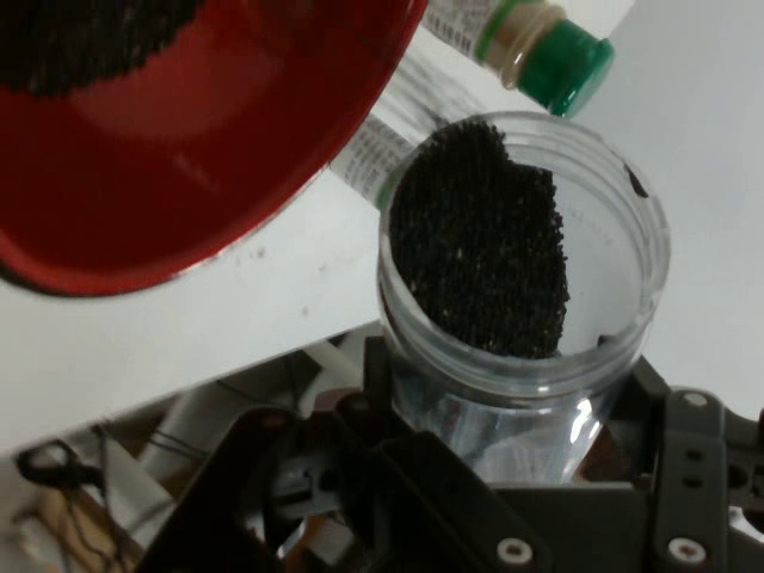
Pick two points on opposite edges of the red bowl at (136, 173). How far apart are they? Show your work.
Physical size ~ 6.2 cm
Edges: (174, 42), (253, 228)
Size in pixels = sqrt((253 - 174)**2 + (228 - 42)**2) = 202 px
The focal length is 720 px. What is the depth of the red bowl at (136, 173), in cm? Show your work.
Distance = focal length * physical size / size in pixels = 720 * 6.2 / 202 = 22.1 cm
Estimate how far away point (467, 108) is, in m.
0.508
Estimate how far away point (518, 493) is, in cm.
11.6
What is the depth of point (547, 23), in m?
0.282
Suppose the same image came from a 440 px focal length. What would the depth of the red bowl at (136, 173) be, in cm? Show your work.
Distance = focal length * physical size / size in pixels = 440 * 6.2 / 202 = 13.5 cm
